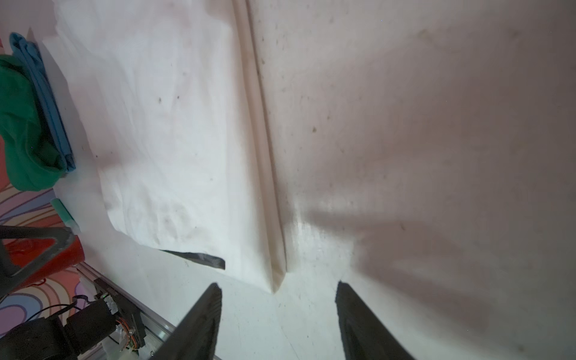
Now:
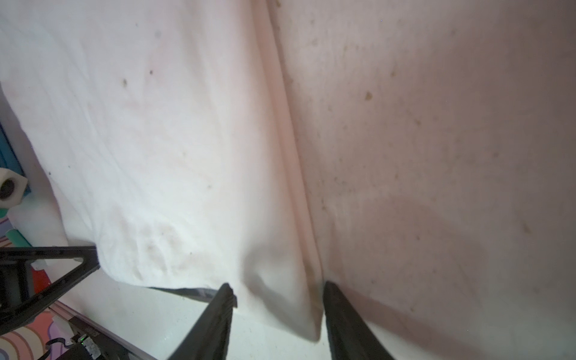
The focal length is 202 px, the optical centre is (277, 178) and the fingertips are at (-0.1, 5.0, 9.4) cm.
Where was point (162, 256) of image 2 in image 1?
[175, 228]
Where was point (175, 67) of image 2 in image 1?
[193, 97]
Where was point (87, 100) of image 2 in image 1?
[132, 107]
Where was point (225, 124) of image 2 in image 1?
[225, 137]
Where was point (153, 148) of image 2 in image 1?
[175, 148]
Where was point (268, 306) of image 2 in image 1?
[245, 268]
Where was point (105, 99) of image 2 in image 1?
[145, 109]
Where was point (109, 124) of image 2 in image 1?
[146, 127]
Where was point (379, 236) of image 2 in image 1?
[321, 225]
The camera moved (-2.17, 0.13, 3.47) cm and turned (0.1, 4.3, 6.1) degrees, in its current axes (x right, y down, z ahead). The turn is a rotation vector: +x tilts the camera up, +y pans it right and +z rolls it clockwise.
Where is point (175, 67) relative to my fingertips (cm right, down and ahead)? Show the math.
Match in image 1: (193, 97)
Lens distortion: small
With the camera's turn undone = (193, 97) rotated by (-0.1, -4.3, -6.1) degrees = (166, 105)
Disparity in y = 105 - 67 = 38 px
Pixels from centre = 105 - 178 = -73 px
Depth = (focal length * move down - pixels from centre * move ahead) / disparity = (202 * 0.13 - (-73) * 3.47) / 38 = (26.26 - (-253.31)) / 38 = 279.57 / 38 = 7.4 cm
Right of the camera: about -3.7 cm
Down from the camera: about -3.8 cm
Offset = (right, down, depth) - fingertips = (-3.7, -3.8, 7.4) - (-0.1, 5.0, 9.4) = (-3.6, -8.8, -2.0) cm
If I closed now, would that point be between the fingertips? no
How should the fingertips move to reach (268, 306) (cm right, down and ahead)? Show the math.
Match in image 1: (245, 268)
Lens distortion: small
With the camera's turn undone = (245, 268) rotated by (-0.1, -4.3, -6.1) degrees = (239, 273)
Disparity in y = 273 - 306 = -33 px
Pixels from centre = 273 - 178 = 95 px
Depth = (focal length * move down - pixels from centre * move ahead) / disparity = (202 * 0.13 - 95 * 3.47) / (-33) = (26.26 - 329.65) / (-33) = -303.39 / (-33) = 9.2 cm
Right of the camera: about -0.4 cm
Down from the camera: about 5.4 cm
Offset = (right, down, depth) - fingertips = (-0.4, 5.4, 9.2) - (-0.1, 5.0, 9.4) = (-0.3, 0.4, -0.2) cm
If I closed now, would that point be between the fingertips? yes
